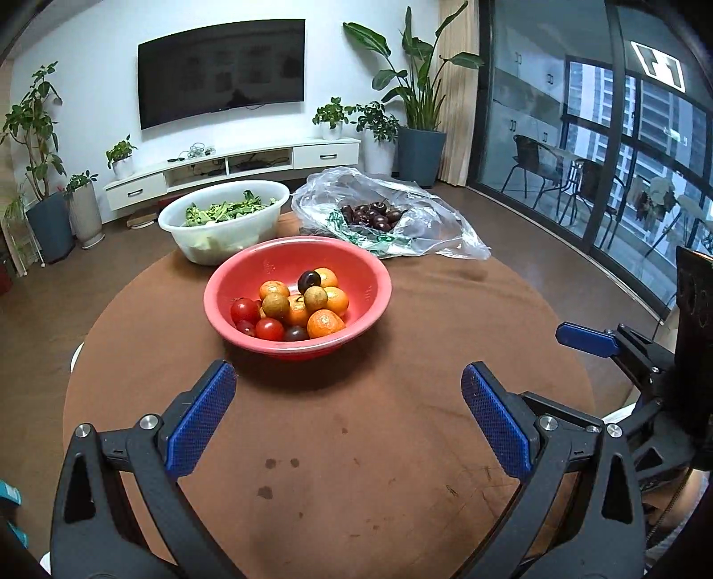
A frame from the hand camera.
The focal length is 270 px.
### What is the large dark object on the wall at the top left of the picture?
It is a flat-screen television mounted on the wall.

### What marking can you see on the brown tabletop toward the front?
There are a few small dark spots on the tabletop.

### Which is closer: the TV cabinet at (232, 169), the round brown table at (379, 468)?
the round brown table

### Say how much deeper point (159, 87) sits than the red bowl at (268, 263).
Around 94.6 centimeters, I think.

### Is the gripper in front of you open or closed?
The gripper is open, with its two jaws wide apart.

